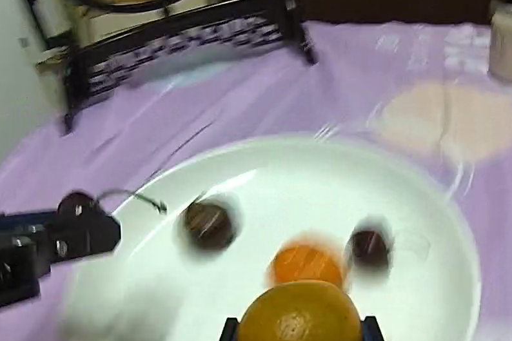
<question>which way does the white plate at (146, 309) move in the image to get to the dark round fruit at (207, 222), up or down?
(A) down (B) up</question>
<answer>(B) up</answer>
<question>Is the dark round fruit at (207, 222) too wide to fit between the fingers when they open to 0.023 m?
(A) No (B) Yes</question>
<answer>(B) Yes</answer>
